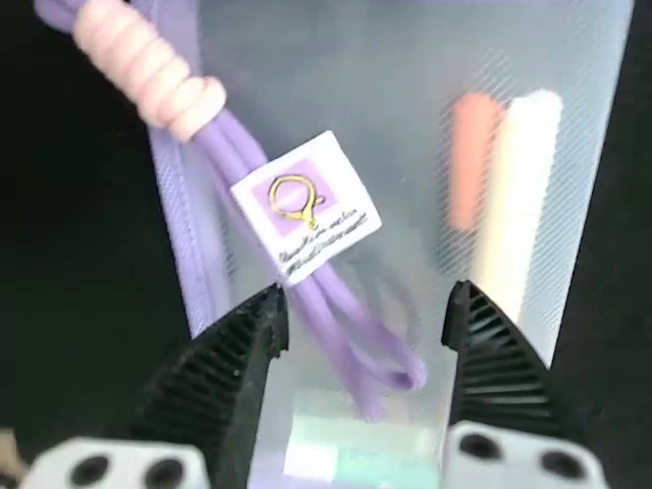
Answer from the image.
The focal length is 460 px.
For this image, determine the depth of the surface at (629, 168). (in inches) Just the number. 6.3
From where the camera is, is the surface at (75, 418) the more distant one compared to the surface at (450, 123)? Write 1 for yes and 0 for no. 1
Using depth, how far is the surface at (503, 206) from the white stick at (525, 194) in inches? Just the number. 0.3
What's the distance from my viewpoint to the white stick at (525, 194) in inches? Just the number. 6.4
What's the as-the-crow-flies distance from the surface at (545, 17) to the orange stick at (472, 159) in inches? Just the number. 1.8
